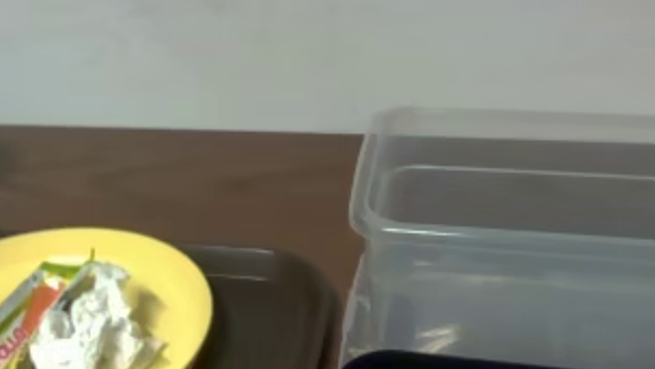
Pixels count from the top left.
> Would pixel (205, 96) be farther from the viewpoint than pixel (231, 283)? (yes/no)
yes
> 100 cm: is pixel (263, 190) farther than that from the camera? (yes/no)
no
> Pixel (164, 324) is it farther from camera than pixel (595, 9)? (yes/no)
no
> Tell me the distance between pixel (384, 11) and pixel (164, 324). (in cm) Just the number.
32.6
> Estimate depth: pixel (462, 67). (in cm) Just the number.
59.3
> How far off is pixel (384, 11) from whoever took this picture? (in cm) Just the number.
57.9
